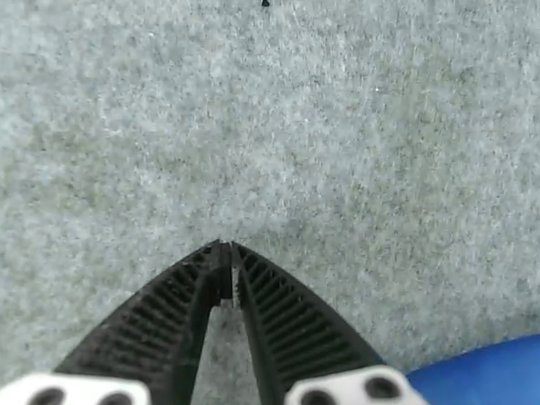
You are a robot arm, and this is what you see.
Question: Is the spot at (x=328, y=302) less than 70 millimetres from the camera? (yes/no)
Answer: no

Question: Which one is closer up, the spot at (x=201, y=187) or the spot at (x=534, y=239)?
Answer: spot at (x=201, y=187)

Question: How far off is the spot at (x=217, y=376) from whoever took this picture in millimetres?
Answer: 146

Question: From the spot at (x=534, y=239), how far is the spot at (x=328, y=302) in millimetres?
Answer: 91

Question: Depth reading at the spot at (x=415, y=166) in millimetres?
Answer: 164

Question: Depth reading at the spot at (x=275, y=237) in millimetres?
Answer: 152

